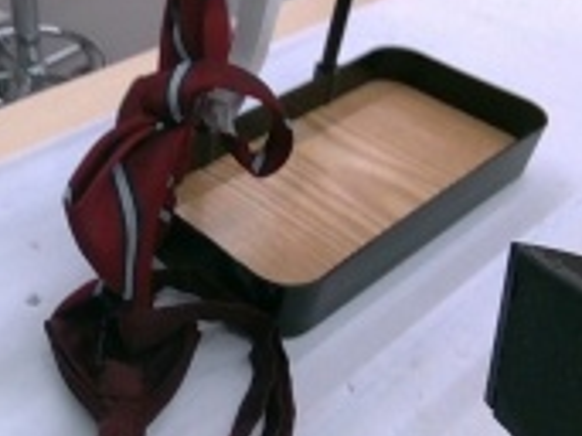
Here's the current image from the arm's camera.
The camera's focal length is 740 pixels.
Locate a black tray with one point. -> (365,178)
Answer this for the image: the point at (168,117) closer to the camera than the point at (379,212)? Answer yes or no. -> yes
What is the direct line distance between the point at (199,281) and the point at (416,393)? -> around 9.0 cm
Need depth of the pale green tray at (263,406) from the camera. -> not found
